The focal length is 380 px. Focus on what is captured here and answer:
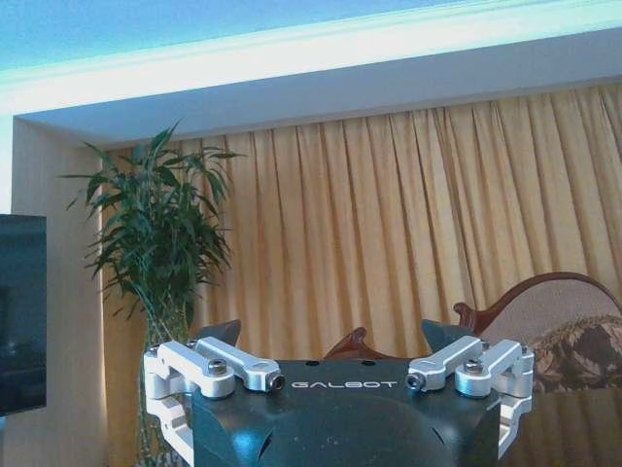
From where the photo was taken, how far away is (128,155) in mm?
2777

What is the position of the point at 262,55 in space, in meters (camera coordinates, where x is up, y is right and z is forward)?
(0.983, -0.268, 2.052)

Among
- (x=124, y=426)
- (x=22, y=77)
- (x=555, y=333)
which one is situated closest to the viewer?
(x=555, y=333)

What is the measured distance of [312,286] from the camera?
2.650 m

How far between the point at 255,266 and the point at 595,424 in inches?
87.40

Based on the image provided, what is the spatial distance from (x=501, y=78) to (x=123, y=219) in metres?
2.360

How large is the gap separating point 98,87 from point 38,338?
136.4cm

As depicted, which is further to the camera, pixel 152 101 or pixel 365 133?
pixel 365 133

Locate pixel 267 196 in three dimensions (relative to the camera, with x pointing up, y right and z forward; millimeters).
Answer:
(307, -324, 2770)

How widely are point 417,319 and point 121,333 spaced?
202.2 centimetres

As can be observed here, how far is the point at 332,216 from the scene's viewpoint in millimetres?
2711

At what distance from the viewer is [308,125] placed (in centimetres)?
282.9

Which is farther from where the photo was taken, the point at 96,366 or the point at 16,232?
the point at 96,366

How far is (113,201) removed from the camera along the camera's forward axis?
198.6 cm

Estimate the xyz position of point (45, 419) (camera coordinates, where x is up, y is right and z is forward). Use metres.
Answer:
(-1.013, -1.495, 2.122)

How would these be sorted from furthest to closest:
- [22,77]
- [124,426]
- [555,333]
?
[124,426], [22,77], [555,333]

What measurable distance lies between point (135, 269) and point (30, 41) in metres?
1.253

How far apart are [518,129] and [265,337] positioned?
2.313 m

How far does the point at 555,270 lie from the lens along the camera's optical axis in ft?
8.316

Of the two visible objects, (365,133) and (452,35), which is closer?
(452,35)

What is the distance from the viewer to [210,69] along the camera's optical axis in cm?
207.3

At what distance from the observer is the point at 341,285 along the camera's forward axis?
2.632 metres

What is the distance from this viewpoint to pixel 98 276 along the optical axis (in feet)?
8.591
